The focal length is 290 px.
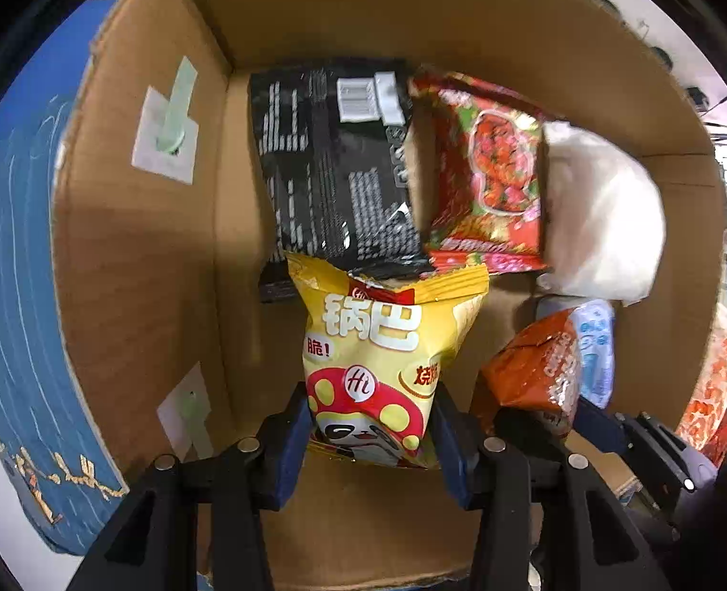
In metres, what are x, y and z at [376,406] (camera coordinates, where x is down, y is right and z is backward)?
(0.036, 0.004, -0.090)

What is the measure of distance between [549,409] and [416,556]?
3.48 inches

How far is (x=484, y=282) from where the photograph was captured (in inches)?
3.85

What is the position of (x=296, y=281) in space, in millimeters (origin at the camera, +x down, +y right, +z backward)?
(-5, -24, -105)

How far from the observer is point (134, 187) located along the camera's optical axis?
0.064 meters

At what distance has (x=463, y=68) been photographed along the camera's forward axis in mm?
120

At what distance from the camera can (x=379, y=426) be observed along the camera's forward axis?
0.090 m

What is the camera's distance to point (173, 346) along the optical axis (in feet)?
0.309

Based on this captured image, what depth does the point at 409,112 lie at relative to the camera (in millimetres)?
130

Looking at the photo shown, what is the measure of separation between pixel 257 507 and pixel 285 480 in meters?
0.012

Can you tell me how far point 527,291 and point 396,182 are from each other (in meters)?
0.122

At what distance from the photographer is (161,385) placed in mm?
81

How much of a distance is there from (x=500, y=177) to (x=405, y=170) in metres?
0.051

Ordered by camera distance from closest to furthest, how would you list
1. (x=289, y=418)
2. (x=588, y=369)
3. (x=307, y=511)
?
(x=289, y=418)
(x=307, y=511)
(x=588, y=369)

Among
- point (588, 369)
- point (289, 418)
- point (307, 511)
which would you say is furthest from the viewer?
point (588, 369)

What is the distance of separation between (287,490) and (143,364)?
60 millimetres

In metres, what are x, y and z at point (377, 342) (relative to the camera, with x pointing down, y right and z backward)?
(0.015, 0.005, -0.092)

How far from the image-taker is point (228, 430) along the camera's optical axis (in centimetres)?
14.4

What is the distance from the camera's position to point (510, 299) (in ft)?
0.594

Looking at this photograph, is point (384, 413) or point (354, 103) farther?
point (354, 103)

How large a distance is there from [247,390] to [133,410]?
10.3 cm

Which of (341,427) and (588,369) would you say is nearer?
(341,427)
